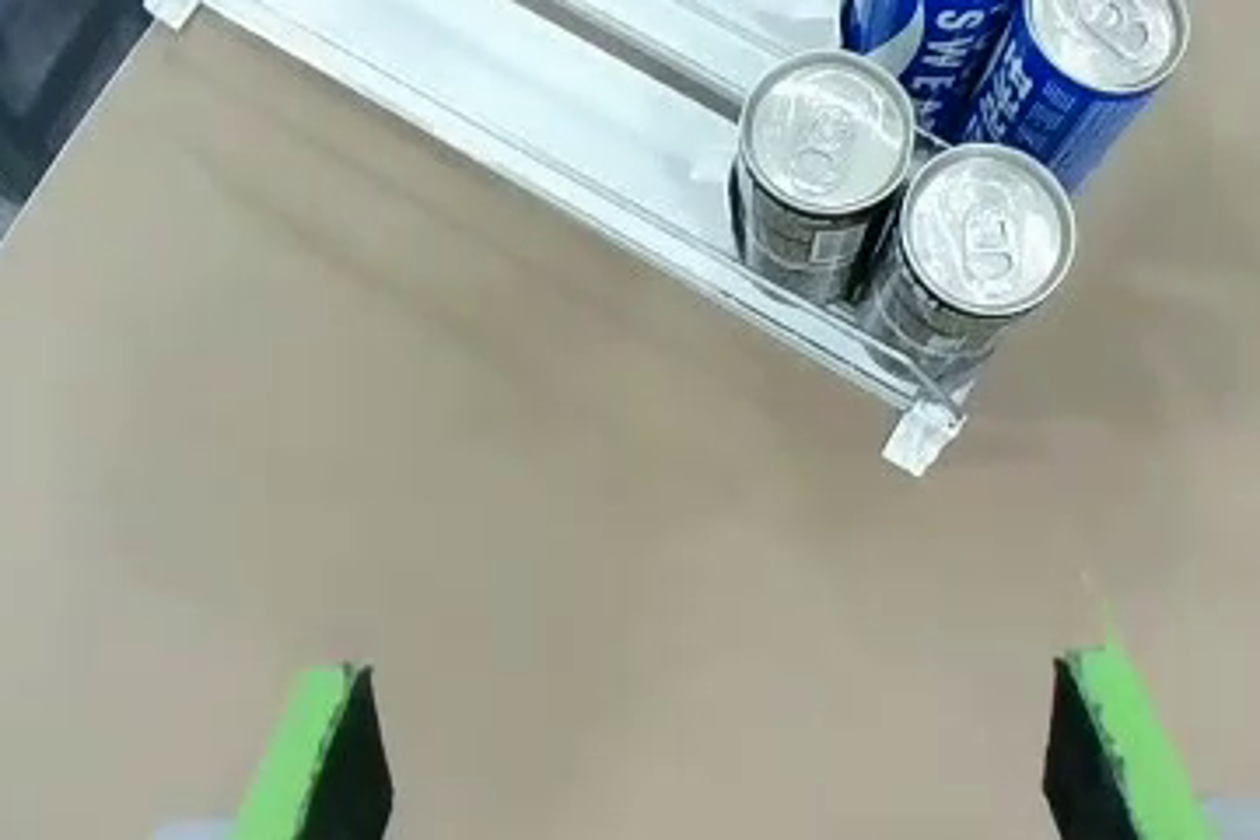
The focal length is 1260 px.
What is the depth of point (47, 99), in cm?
140.1
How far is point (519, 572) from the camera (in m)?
0.454
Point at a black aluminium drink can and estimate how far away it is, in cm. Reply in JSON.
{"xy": [827, 131], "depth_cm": 36.5}
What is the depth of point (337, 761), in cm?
12.4
